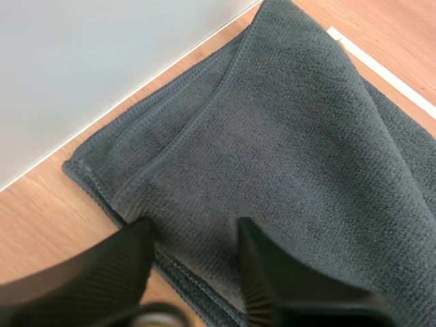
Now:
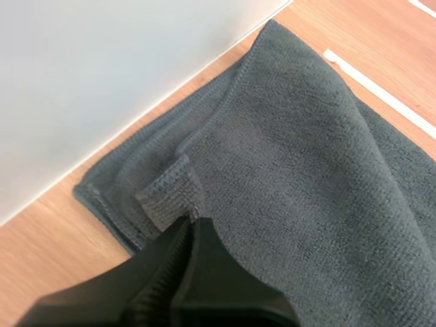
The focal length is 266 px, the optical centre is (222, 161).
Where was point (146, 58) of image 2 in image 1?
[140, 25]
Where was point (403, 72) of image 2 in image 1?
[409, 53]
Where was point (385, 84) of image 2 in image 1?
[390, 64]
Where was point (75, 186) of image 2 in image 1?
[66, 161]
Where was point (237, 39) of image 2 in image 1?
[237, 14]
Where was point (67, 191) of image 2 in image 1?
[58, 166]
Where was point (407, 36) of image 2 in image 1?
[414, 15]
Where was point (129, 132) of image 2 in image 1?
[122, 107]
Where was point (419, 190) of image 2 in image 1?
[421, 172]
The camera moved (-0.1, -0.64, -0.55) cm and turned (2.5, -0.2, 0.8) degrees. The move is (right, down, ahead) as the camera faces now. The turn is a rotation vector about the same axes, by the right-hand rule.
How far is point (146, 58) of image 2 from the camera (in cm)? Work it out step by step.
Same point in image 1: (140, 25)
Lens distortion: small
With the camera's turn undone = (140, 25) rotated by (-2.5, 0.2, -0.8) degrees = (141, 41)
Parallax in y = 41 − 58 = -17 px
Pixels from centre = 41 − 161 = -120 px
Depth = (focal length × move down − pixels from centre × move ahead) ÷ parallax = (266 × (-0.64) − (-120) × (-0.55)) ÷ (-17) = (-170.24 − 66) ÷ (-17) = -236.24 ÷ (-17) = 13.9 cm
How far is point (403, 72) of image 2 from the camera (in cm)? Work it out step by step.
Same point in image 1: (409, 53)
Lens distortion: small
With the camera's turn undone = (409, 53) rotated by (-2.5, 0.2, -0.8) degrees = (406, 64)
Parallax in y = 64 − 72 = -8 px, too small to triangulate
Depth ≈ 24.7 cm
